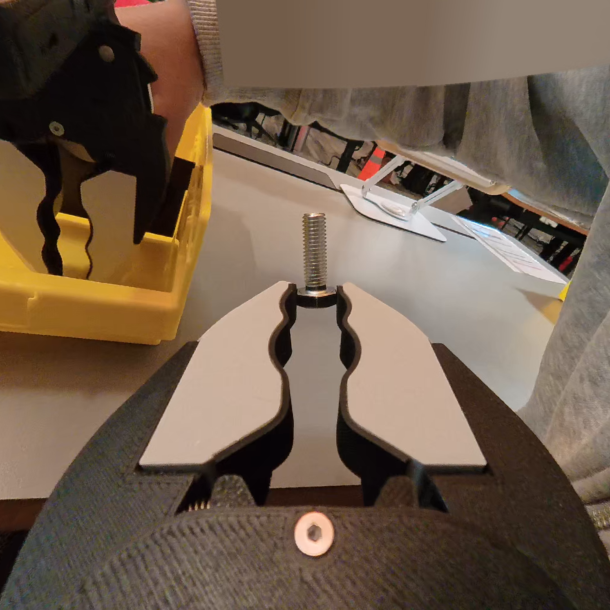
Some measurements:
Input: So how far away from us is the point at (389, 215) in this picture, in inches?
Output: 26.4 inches.
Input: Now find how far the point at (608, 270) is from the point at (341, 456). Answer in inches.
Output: 8.5 inches.
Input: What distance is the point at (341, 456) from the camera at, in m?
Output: 0.078 meters.
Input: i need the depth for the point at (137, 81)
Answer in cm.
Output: 15.6 centimeters.
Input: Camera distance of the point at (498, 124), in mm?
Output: 254 millimeters.
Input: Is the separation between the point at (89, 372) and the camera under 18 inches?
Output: Yep.
